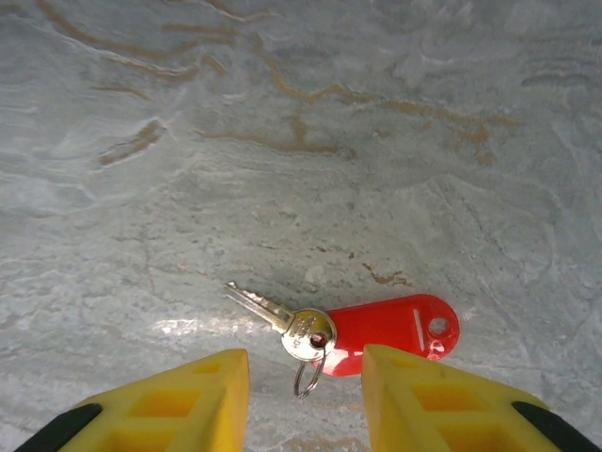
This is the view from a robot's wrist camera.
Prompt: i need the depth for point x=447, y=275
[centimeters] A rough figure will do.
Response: 11 cm

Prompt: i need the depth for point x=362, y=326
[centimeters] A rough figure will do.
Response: 12 cm

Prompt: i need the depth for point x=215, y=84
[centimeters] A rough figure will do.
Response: 11 cm

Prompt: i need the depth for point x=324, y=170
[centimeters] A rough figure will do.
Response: 11 cm

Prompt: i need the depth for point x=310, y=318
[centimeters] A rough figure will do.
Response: 12 cm

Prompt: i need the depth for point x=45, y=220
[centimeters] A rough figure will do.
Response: 12 cm

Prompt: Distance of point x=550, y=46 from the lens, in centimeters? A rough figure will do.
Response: 10 cm

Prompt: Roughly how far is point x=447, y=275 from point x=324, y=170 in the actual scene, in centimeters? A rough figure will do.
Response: 5 cm

